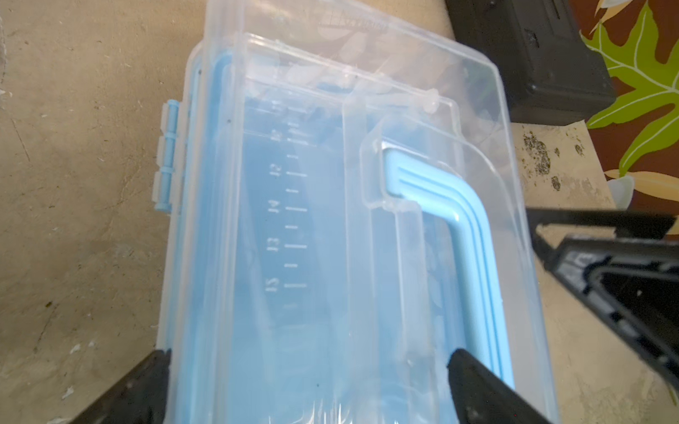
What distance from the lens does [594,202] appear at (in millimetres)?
442

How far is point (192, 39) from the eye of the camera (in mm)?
208

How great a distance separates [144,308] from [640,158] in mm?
707

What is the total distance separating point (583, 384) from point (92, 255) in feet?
1.573

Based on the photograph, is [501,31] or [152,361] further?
[501,31]

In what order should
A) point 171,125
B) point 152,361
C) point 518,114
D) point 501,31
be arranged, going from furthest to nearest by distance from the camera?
point 518,114
point 501,31
point 171,125
point 152,361

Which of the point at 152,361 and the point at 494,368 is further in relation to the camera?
the point at 494,368

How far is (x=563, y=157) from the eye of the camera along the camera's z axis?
0.427 meters

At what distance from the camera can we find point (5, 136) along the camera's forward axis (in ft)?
0.471

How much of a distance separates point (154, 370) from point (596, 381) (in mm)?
460

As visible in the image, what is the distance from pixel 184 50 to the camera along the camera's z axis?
0.203 metres

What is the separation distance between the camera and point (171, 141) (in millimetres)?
124

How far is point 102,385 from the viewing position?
14.4 cm

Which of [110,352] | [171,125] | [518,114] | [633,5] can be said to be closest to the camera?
[171,125]

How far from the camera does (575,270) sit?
0.440 ft

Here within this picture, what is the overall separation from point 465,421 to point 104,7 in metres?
0.298

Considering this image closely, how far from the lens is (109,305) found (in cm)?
15.2

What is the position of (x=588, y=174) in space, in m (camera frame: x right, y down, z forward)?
(0.364, -0.052, 0.452)

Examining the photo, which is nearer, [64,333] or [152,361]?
[152,361]

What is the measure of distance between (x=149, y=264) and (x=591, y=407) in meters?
0.460

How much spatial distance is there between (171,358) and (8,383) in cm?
11.9

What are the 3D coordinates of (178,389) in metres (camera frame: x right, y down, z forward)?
(-0.055, 0.057, 0.091)

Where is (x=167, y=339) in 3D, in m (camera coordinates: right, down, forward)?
(-0.064, 0.044, 0.098)
